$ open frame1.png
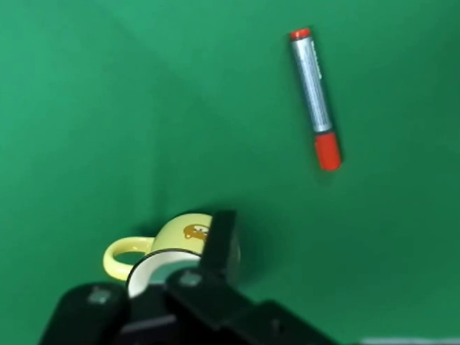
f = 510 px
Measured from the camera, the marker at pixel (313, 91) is forty-four centimetres away.
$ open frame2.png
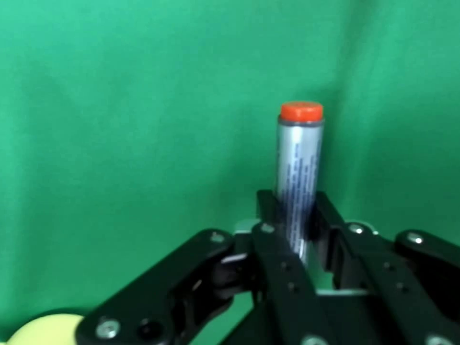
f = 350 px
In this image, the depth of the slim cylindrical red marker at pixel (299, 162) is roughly fifteen centimetres.
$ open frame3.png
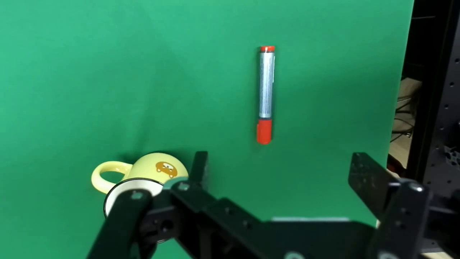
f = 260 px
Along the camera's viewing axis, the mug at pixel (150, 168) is thirty-three centimetres out.
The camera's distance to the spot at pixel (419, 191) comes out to eleven centimetres.
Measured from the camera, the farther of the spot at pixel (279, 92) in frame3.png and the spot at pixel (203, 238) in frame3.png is the spot at pixel (279, 92) in frame3.png.
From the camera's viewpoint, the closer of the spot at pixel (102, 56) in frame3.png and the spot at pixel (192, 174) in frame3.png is the spot at pixel (192, 174) in frame3.png.
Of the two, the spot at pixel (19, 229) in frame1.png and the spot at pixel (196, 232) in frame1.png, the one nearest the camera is the spot at pixel (196, 232) in frame1.png.
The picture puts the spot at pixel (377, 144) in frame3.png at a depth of thirty-eight centimetres.
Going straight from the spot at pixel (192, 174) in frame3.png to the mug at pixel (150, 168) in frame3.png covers twenty-one centimetres.
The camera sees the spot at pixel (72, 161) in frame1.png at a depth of fifty-one centimetres.
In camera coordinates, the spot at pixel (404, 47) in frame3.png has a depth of thirty-three centimetres.
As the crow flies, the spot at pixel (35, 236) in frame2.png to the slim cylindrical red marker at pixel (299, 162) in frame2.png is sixteen centimetres.
